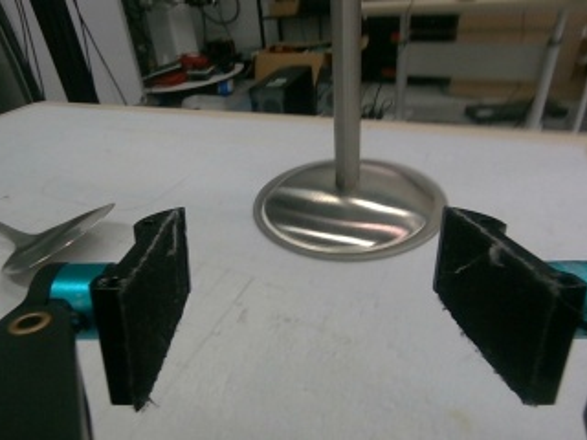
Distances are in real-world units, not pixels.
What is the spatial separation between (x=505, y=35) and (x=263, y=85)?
104.8 centimetres

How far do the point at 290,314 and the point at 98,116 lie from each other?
51.8cm

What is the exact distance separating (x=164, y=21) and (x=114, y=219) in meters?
3.052

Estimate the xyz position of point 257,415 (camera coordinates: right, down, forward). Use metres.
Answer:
(-0.015, 0.084, 0.170)

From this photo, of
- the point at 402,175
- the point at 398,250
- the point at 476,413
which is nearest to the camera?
the point at 476,413

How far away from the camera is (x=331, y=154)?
0.386 meters

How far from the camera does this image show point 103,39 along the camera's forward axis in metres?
2.352

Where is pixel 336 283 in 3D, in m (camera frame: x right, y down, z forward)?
(0.025, 0.037, 0.235)

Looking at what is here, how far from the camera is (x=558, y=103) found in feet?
6.922

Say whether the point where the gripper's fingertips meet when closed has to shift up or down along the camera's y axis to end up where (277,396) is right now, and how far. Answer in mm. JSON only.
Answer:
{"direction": "down", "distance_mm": 70}

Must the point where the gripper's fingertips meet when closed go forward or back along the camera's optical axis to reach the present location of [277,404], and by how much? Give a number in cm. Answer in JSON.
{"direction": "forward", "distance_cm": 6.1}

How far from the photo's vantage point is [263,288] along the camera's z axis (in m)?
0.236

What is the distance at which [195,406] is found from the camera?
17.6 cm

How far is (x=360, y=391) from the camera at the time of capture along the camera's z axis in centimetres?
17.6

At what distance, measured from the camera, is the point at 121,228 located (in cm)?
31.0

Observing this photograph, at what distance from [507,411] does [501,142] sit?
276 millimetres

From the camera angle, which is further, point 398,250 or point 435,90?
point 435,90

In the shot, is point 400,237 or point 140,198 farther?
point 140,198

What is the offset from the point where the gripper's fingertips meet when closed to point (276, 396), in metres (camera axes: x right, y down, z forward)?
(-0.010, 0.070, 0.064)

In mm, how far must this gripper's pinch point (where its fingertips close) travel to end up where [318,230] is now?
159

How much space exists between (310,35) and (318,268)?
307.8 centimetres

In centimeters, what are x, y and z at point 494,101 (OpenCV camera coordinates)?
(109.9, -64.9, 224.2)

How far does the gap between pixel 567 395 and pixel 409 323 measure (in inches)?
2.66

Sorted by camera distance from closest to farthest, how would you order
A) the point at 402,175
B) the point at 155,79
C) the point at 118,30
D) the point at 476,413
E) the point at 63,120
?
the point at 476,413 → the point at 402,175 → the point at 63,120 → the point at 118,30 → the point at 155,79

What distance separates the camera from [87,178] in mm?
397

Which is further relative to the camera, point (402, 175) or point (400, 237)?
point (402, 175)

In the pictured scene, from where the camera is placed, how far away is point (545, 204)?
0.937 feet
